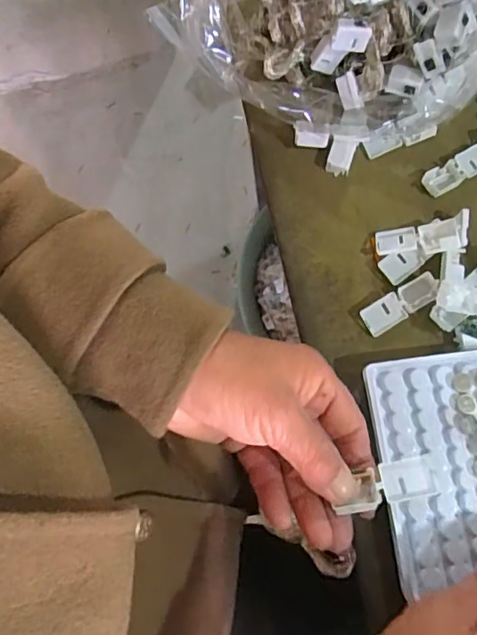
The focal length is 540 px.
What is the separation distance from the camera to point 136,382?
0.902 feet

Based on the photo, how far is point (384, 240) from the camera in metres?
0.368

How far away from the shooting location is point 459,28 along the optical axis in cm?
34.1

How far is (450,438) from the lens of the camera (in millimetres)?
325

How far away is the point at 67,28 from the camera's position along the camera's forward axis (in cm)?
108.0

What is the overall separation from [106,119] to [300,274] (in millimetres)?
1021

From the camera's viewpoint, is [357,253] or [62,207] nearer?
[62,207]

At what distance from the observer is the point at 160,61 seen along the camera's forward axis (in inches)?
47.37

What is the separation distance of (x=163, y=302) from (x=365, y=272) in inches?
6.31

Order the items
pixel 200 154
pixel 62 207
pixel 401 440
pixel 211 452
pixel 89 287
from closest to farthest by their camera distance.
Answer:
pixel 89 287
pixel 62 207
pixel 401 440
pixel 211 452
pixel 200 154

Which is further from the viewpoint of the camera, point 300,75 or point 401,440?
point 300,75

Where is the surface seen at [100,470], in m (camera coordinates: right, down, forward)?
(-0.061, 0.065, 0.261)

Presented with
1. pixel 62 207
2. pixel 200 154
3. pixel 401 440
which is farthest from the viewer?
pixel 200 154

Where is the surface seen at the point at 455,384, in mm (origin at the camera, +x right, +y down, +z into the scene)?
(132, 37, 329)

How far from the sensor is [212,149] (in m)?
1.175

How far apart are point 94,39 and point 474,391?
1.133 meters

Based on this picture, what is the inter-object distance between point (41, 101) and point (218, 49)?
1041mm

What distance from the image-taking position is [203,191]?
1159mm

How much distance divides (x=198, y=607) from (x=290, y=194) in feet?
0.912

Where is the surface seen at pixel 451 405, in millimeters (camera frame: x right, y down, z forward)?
(128, 49, 328)

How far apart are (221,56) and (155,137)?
0.911 m

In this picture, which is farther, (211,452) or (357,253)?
(211,452)

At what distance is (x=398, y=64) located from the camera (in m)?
0.371
